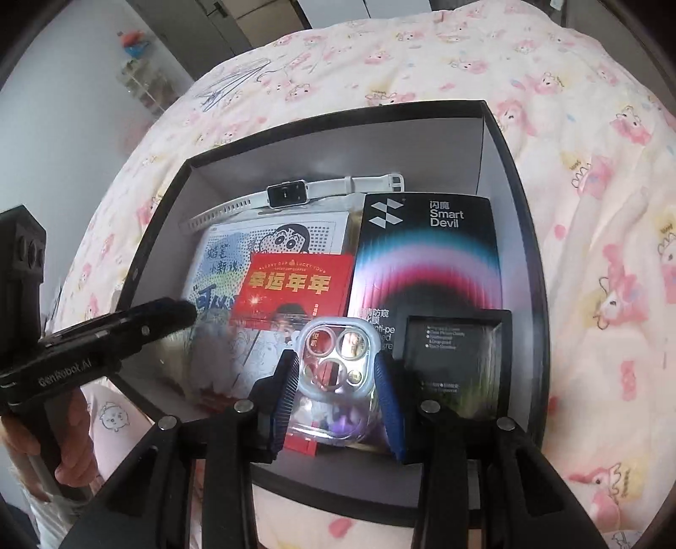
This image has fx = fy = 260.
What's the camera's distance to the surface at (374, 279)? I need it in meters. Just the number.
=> 0.178
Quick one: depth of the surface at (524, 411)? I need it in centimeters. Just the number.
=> 8.3
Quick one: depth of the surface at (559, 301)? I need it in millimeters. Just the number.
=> 147
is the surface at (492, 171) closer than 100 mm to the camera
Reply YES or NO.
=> NO
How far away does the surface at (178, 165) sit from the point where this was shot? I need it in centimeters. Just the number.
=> 48.6
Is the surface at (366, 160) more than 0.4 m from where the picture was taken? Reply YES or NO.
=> NO
